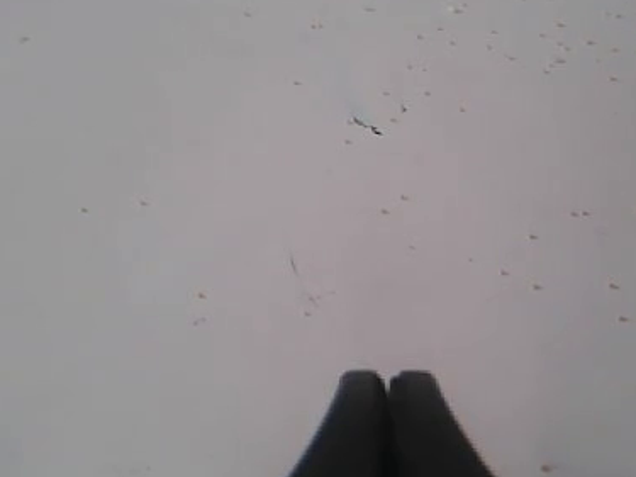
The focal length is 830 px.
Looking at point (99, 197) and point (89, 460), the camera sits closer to point (89, 460).
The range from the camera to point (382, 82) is 332 mm.
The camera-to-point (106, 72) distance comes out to 349 mm.
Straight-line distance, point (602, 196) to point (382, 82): 99 mm.
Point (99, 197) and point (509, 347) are 153 mm apart.
